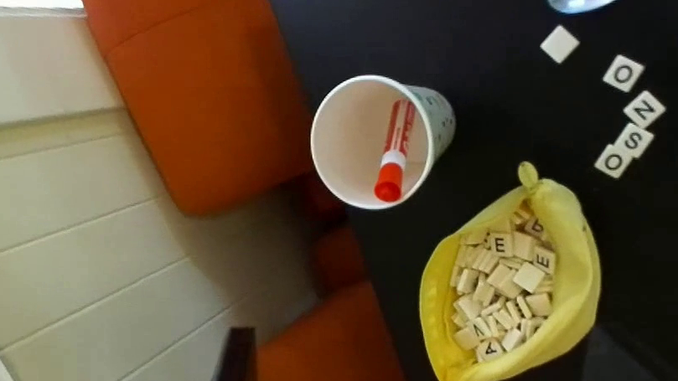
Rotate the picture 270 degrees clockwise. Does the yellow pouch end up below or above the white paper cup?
above
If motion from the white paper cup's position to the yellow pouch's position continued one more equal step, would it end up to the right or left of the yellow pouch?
right
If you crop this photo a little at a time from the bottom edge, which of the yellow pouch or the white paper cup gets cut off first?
the yellow pouch
